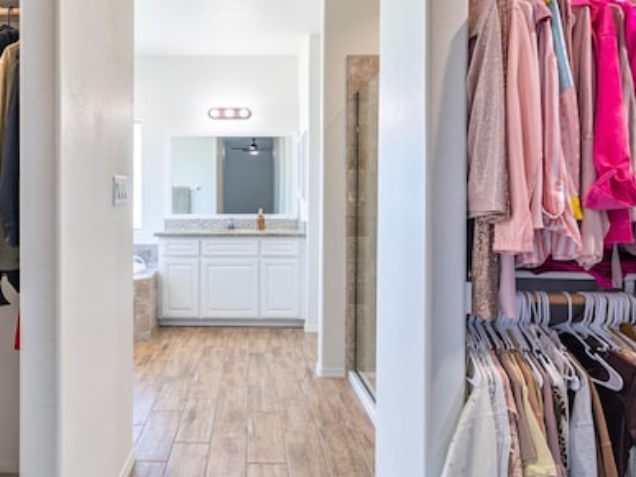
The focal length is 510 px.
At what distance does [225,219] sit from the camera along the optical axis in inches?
199

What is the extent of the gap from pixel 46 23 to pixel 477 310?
54.7 inches

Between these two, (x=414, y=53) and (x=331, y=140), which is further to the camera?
(x=331, y=140)

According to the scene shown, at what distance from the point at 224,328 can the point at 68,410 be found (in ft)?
11.0

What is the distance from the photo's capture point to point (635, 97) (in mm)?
1432

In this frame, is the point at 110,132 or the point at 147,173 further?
the point at 147,173

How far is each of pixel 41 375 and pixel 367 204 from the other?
2.40m

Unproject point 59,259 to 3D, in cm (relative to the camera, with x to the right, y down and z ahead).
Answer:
(-72, 6, 133)

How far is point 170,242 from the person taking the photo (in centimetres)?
460

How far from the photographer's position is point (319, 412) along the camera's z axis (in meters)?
3.01

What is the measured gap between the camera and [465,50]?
1.40 metres

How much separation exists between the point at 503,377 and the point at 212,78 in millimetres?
4299

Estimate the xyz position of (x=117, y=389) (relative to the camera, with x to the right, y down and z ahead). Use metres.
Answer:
(-0.81, 0.60, 1.98)

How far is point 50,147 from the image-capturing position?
1.29 metres

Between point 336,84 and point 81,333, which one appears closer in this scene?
point 81,333

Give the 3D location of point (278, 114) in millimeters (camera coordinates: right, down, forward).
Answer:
(-410, -1254, 5051)

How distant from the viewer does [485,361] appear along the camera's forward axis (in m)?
1.45

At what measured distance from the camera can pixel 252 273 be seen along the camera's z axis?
4729 millimetres

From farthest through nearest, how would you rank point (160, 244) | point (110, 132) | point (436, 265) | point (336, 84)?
point (160, 244), point (336, 84), point (110, 132), point (436, 265)

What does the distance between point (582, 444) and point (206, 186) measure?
13.7 ft

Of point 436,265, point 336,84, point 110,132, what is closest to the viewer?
point 436,265

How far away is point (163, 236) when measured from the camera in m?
4.57

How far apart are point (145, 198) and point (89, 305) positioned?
3.56m
